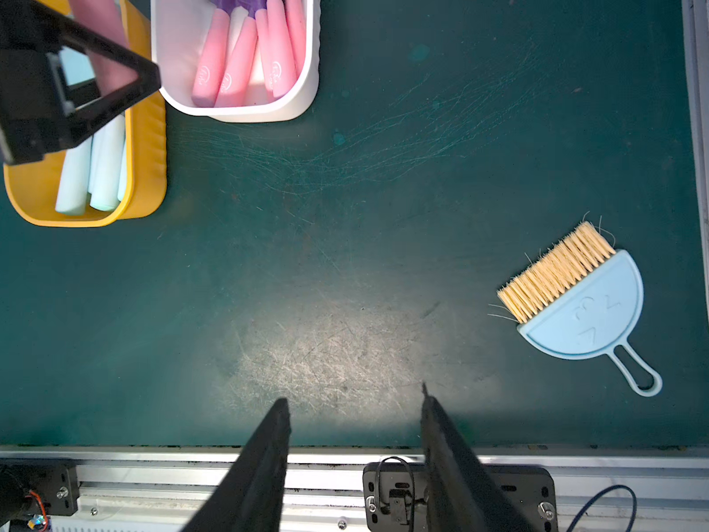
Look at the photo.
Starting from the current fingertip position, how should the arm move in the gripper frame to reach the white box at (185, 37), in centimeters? left: 18.4 centimetres / up: 13.7 centimetres / forward: 32.6 centimetres
